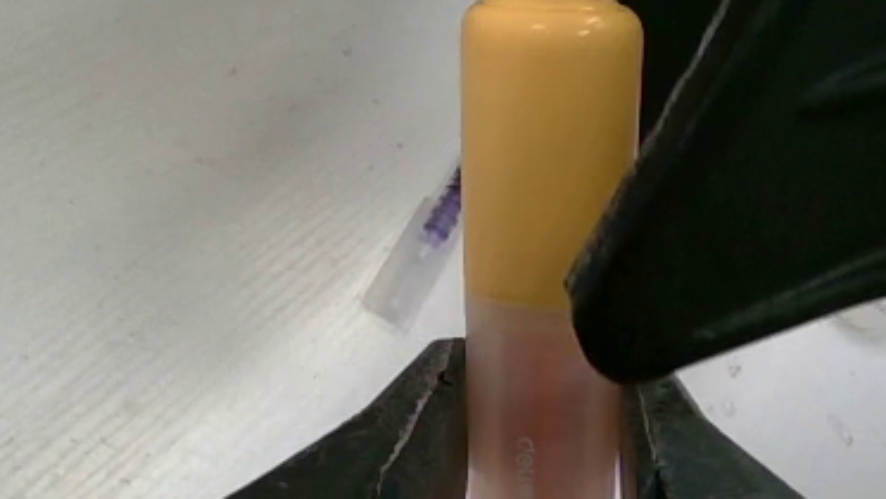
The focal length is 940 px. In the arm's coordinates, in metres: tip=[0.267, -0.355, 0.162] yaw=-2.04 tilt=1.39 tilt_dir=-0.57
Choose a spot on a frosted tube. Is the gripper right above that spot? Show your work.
Frosted tube: pixel (528, 395)
Going straight down, the gripper lands at: (547, 365)
Error right in the picture: about -0.010 m
Error up in the picture: about -0.012 m
Picture right, in the arm's axes = (cos(yaw), sin(yaw)) = (cos(-2.04), sin(-2.04)) = (-0.452, -0.892)
Picture up, in the arm's axes = (-sin(yaw), cos(yaw)) = (0.892, -0.452)
Move = error right * picture right + error up * picture up = -0.010 * (-0.452, -0.892) + (-0.012) * (0.892, -0.452) = (-0.006, 0.014) m
Goal = tip + move = (0.267, -0.355) + (-0.006, 0.014) = (0.261, -0.341) m
Distance to move = sqrt((-0.006)^2 + 0.014^2) = 0.015 m
Lined up (within 0.02 m)? 0.015 < 0.02, so yes
